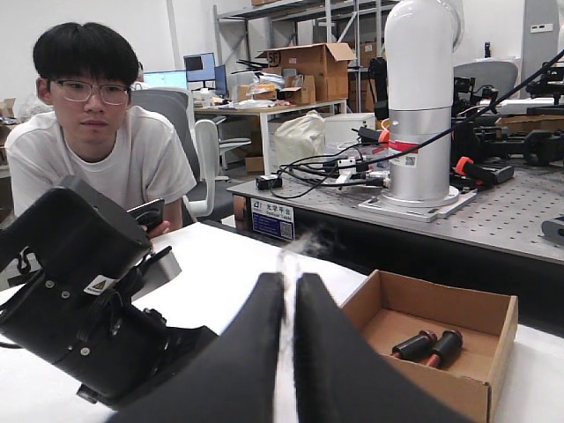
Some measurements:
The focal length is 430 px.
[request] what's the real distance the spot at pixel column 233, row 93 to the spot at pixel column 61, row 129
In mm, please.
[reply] 2536
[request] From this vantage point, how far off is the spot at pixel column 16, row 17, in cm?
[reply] 300.1
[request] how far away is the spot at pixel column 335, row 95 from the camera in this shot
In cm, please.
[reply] 323.0
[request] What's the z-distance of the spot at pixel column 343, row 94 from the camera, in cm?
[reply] 329.3
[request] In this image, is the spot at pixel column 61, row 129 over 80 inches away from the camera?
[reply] no
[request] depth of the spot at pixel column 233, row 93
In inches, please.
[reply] 131.7
